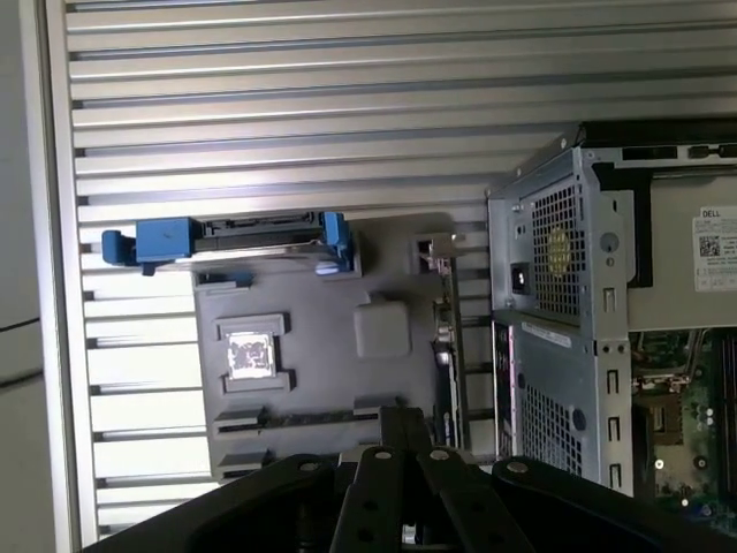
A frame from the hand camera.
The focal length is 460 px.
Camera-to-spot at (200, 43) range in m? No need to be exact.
0.38 m.
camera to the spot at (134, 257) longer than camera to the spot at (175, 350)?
No.
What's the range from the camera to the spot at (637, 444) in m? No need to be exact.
0.23 m.
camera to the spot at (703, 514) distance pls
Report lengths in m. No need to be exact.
0.37 m.
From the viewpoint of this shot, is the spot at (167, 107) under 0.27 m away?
No.
